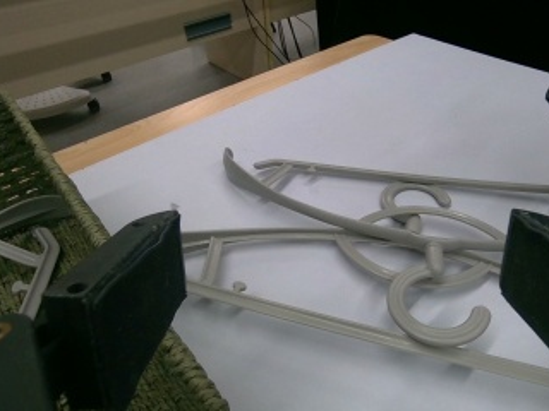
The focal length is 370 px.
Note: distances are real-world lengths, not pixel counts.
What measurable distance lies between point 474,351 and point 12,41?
143.9cm

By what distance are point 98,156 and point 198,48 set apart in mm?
2094

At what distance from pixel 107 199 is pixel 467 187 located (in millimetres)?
354

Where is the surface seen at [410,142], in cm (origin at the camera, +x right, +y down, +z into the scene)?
(15.5, -7.1, 41.0)

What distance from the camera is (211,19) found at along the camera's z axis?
1.526m

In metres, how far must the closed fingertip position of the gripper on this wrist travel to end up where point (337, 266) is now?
0.189

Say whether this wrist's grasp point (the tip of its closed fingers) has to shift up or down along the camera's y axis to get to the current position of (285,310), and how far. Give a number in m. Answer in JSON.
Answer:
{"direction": "down", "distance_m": 0.063}

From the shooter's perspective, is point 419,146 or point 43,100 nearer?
point 419,146

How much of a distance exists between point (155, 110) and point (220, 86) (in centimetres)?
35.4

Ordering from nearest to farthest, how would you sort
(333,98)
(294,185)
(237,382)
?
(237,382) → (294,185) → (333,98)

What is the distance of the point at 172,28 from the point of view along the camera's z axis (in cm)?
144.7

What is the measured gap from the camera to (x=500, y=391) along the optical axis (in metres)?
0.213

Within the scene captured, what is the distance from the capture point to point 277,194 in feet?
1.109

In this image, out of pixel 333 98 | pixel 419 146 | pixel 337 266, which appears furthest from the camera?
pixel 333 98

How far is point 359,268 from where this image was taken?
0.291 metres

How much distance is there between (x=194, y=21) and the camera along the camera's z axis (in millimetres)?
1485

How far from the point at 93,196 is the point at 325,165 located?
0.234 meters

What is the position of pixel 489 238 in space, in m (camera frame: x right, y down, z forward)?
(0.182, 0.028, 0.299)

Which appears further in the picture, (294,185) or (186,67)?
(186,67)

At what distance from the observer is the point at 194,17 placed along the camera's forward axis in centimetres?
147.9

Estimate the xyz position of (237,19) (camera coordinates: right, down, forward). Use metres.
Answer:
(-0.154, -0.794, 1.598)

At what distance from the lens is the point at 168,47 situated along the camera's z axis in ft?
4.834

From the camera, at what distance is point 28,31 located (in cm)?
118.2

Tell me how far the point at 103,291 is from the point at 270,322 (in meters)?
0.211

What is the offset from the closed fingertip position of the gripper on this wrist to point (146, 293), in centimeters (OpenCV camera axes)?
(-4.5, 1.1, -3.2)

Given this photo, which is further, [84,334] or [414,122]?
[414,122]

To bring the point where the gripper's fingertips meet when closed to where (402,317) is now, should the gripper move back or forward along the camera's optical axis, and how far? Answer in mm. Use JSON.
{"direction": "forward", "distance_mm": 117}
